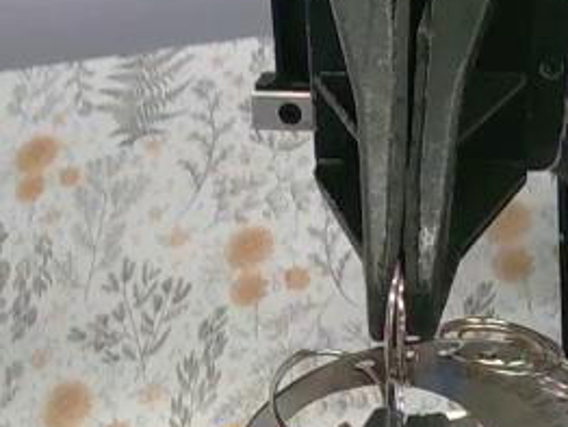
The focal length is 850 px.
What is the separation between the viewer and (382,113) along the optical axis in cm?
15.2

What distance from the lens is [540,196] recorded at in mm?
621

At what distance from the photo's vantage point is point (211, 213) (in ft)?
2.36

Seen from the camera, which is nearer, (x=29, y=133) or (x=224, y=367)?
(x=224, y=367)

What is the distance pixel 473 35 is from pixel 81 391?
0.56 m

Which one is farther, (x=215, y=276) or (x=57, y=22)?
(x=57, y=22)

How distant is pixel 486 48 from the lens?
0.19 meters

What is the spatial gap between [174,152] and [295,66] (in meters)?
0.57

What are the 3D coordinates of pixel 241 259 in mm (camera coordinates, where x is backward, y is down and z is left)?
(-679, 37, 31)

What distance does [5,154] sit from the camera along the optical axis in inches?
33.57

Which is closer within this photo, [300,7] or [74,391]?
[300,7]

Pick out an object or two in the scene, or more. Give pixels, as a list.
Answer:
- keyring (306,384)

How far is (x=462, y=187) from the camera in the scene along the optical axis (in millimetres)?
188

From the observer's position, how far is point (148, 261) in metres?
0.71

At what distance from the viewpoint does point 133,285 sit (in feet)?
2.30

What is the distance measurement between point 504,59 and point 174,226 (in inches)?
21.77

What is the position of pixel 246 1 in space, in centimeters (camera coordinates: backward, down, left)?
(-87.2, -20.4, 3.3)

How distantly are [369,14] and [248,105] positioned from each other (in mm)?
632
